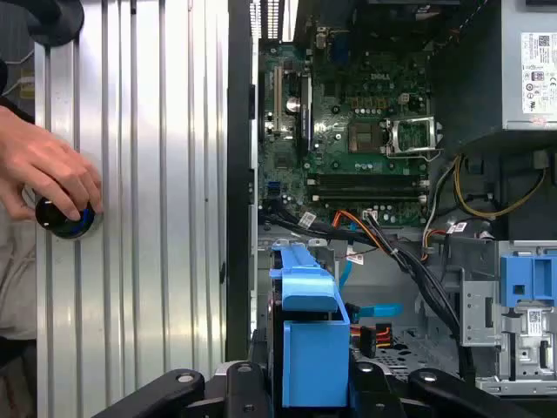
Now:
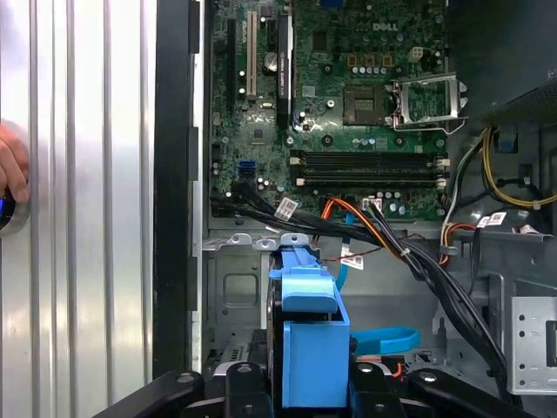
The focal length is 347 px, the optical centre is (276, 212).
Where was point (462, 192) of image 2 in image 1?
[440, 204]
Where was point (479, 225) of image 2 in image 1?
[448, 231]
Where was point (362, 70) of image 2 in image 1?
[362, 110]
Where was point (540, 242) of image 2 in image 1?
[483, 245]
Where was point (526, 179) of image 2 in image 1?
[489, 195]
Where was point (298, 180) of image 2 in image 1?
[314, 197]
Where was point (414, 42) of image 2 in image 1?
[403, 88]
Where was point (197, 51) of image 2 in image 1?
[254, 118]
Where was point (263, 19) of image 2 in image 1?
[286, 72]
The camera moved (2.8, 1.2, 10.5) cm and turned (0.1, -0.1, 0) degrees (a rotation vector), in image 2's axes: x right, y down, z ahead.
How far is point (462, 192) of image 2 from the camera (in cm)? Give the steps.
In image 1: (440, 204)
Lens distortion: small
Corrected for the turn = (440, 204) rotated by (-0.1, 0.1, 0) degrees = (441, 205)
Shift in x = 441 − 462 = -21 px
Pixels from centre = 441 − 276 = 165 px
Depth = (focal length × move right − pixels from centre × move ahead) / shift = (347 × 2.8 − 165 × 10.5) / (-21) = (971.6 − 1732.5) / (-21) = -760.9 / (-21) = 36.2 cm
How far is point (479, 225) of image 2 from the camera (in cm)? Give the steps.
In image 1: (448, 231)
Lens distortion: small
Corrected for the turn = (448, 231) rotated by (-0.1, 0.1, 0) degrees = (449, 232)
Shift in x = 449 − 479 = -30 px
Pixels from centre = 449 − 276 = 173 px
Depth = (focal length × move right − pixels from centre × move ahead) / shift = (347 × 2.8 − 173 × 10.5) / (-30) = (971.6 − 1816.5) / (-30) = -844.9 / (-30) = 28.2 cm
